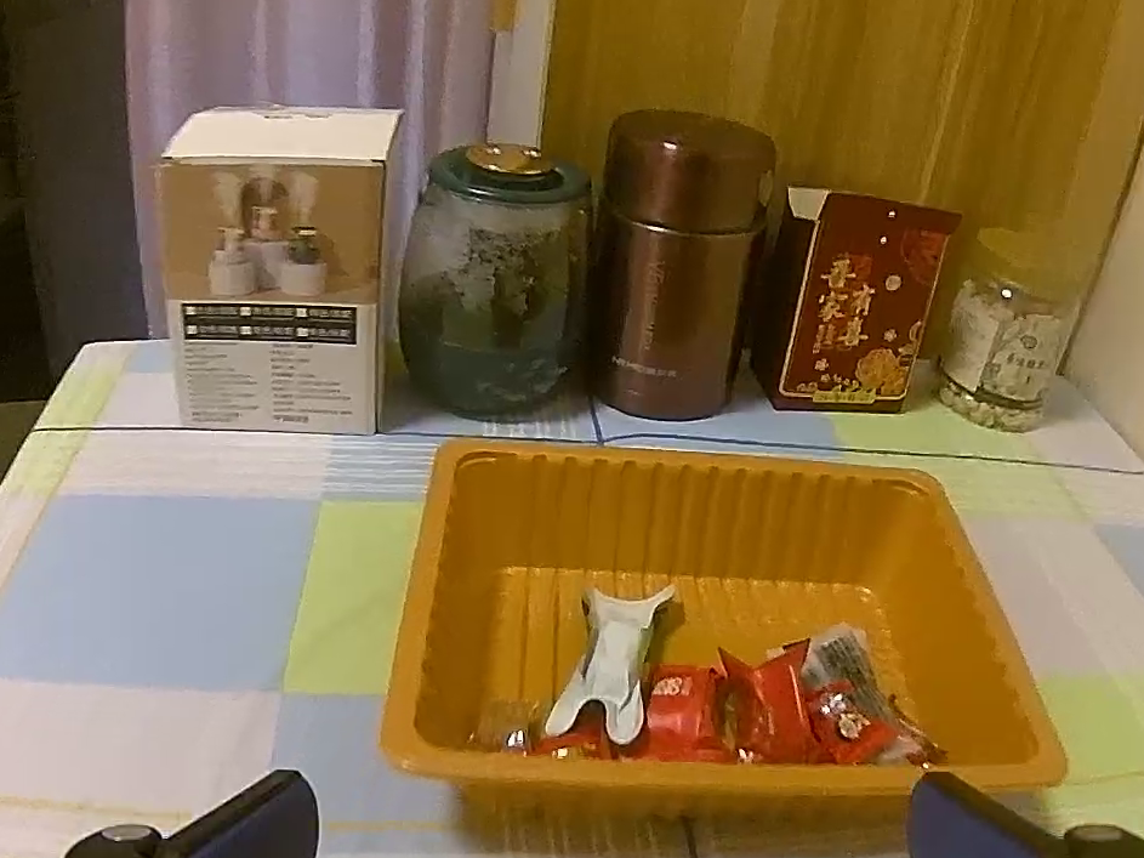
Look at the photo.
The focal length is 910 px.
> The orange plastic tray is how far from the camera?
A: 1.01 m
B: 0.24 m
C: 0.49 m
C
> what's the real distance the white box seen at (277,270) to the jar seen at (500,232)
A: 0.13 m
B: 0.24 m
A
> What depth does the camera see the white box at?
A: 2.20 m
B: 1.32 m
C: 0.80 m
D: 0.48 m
D
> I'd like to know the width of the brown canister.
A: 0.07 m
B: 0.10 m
B
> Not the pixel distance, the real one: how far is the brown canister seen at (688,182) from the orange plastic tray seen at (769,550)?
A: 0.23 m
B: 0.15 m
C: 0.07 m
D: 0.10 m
A
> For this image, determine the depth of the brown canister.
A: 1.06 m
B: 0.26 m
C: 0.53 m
C
